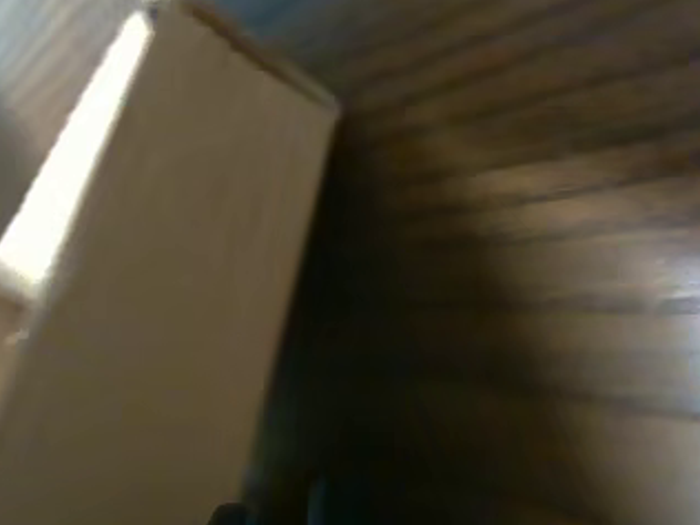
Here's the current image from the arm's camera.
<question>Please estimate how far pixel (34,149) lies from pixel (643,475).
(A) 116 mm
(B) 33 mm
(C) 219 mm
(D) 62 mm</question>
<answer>C</answer>
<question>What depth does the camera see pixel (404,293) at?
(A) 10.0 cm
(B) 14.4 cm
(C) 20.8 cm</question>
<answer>B</answer>
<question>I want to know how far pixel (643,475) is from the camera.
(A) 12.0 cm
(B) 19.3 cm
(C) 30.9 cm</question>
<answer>A</answer>
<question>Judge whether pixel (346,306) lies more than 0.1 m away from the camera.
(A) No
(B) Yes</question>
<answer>B</answer>
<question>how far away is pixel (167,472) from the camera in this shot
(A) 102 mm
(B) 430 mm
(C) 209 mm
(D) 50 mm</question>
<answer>A</answer>
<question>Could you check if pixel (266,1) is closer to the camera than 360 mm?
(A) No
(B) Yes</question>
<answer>B</answer>
